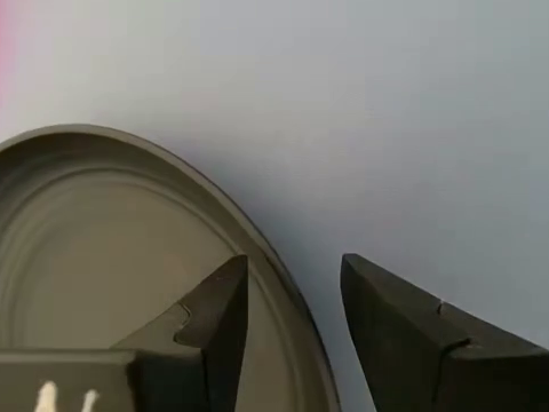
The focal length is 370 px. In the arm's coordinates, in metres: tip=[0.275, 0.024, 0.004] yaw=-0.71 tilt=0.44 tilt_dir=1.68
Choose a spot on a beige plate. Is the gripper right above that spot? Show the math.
Beige plate: pixel (86, 228)
Spot straight below the gripper: (292, 274)
Offset right in the picture: about -0.086 m
Offset up in the picture: about 0.011 m
Picture right, in the arm's axes = (cos(yaw), sin(yaw)) = (cos(-0.71), sin(-0.71)) = (0.758, -0.652)
Picture up, in the arm's axes = (-sin(yaw), cos(yaw)) = (0.652, 0.758)
Move = offset right * picture right + offset up * picture up = -0.086 * (0.758, -0.652) + 0.011 * (0.652, 0.758) = (-0.058, 0.064) m
Target = tip + move = (0.275, 0.024) + (-0.058, 0.064) = (0.217, 0.088) m
Length of the move = sqrt((-0.058)^2 + 0.064^2) = 0.086 m
Lined up (within 0.02 m)? 0.086 >= 0.02, so no
